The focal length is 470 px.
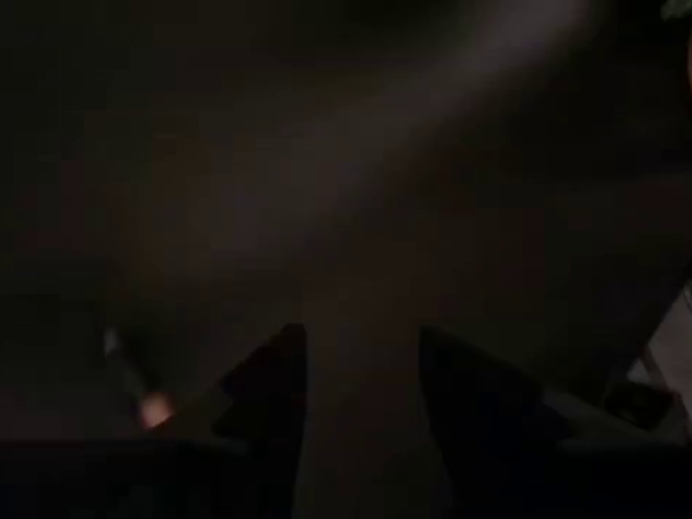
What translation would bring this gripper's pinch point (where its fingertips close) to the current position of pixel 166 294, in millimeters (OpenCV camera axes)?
(-90, -3, 110)

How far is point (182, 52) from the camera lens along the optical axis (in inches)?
8.95

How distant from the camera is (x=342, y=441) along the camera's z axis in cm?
26.5

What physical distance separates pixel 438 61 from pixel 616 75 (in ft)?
0.626

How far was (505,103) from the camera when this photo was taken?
13.28 inches

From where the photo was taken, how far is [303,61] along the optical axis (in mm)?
261

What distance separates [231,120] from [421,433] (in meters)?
0.216

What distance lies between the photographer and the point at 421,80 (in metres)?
0.301

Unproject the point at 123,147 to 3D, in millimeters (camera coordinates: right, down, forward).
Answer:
(-104, -52, 212)

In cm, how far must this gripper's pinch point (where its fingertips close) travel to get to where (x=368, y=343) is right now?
16.9

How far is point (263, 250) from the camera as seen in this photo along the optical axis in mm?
245

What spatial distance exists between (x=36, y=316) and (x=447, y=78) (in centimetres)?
27.4

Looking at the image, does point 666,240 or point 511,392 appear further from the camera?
point 666,240

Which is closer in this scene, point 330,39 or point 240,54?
point 240,54

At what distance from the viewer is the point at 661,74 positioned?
43.3cm

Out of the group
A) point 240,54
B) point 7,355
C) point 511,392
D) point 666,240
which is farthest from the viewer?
point 666,240

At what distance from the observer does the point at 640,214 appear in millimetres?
411

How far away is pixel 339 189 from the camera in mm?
270

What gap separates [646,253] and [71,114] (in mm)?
440

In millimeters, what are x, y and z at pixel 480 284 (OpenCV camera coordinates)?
(90, 17, 320)

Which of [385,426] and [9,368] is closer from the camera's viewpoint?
[9,368]

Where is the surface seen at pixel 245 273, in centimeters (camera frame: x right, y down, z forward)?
(-5.2, 0.7, 24.0)

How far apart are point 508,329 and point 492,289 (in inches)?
1.26

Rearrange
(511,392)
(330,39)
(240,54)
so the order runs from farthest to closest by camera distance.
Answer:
(330,39)
(240,54)
(511,392)

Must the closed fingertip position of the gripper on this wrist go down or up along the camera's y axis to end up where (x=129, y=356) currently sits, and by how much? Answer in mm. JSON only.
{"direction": "down", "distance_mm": 25}

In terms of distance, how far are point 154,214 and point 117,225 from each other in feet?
0.058

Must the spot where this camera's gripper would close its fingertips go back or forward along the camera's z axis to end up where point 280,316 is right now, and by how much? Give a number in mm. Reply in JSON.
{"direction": "forward", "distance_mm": 139}
